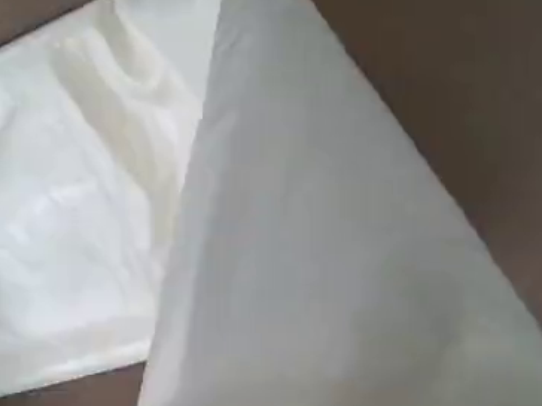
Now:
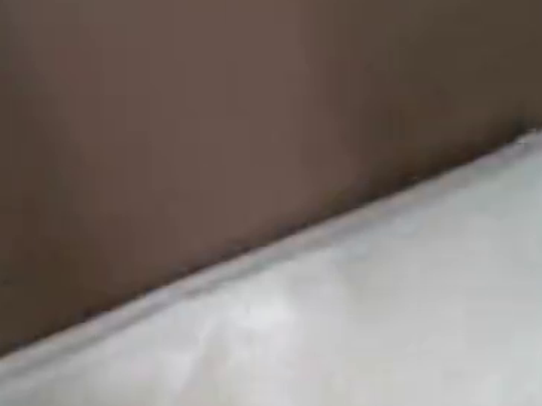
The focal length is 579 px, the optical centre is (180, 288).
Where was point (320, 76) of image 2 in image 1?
out of view
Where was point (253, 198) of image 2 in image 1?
out of view
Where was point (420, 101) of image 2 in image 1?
out of view
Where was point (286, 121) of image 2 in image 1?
out of view
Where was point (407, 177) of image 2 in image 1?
[7, 32]
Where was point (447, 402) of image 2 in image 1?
[51, 186]
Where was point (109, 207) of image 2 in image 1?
out of view
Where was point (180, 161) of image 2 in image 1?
out of view
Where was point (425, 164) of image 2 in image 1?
[16, 23]
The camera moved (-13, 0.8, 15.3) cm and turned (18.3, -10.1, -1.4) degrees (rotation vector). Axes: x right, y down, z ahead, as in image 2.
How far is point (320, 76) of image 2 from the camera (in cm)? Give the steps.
Same point in image 1: out of view, so can't triangulate
Depth ≈ 23.8 cm
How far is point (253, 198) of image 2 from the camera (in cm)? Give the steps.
Same point in image 1: out of view, so can't triangulate
Depth ≈ 25.8 cm
